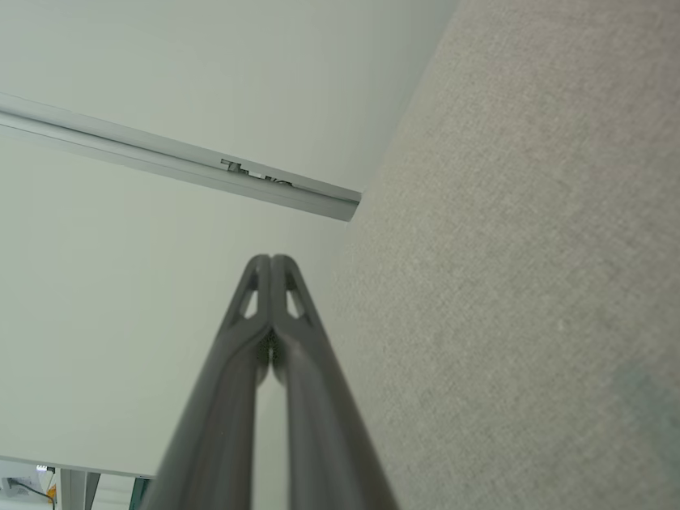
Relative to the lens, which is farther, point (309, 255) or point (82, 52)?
point (309, 255)

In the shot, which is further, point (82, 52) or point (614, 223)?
point (82, 52)

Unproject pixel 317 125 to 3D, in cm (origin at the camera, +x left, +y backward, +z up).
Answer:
(3.8, -64.4, 21.1)

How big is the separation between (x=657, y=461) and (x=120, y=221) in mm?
745

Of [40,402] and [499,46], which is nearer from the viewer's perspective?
[499,46]

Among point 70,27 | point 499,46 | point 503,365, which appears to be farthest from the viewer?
point 70,27

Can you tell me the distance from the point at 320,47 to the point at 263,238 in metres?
0.34

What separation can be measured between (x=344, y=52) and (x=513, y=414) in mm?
550

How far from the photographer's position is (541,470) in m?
0.17

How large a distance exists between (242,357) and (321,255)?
0.72 metres

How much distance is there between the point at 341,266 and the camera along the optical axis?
0.42m

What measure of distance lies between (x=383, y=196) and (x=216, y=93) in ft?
1.23

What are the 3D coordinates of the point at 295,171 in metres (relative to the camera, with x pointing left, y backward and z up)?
(0.079, -0.684, 0.146)

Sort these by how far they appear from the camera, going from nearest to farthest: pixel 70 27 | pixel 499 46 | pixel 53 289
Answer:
1. pixel 499 46
2. pixel 70 27
3. pixel 53 289

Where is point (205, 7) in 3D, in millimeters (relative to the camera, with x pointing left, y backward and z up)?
(188, -524, 348)

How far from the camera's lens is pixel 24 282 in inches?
27.63

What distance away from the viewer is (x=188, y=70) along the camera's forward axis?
0.56 metres

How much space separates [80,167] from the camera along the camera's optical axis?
610 millimetres

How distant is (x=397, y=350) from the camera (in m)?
0.27

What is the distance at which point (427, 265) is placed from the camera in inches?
10.48

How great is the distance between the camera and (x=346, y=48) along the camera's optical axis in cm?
58.3

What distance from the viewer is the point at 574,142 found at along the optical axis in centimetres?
18.7

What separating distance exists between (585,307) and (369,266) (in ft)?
0.64
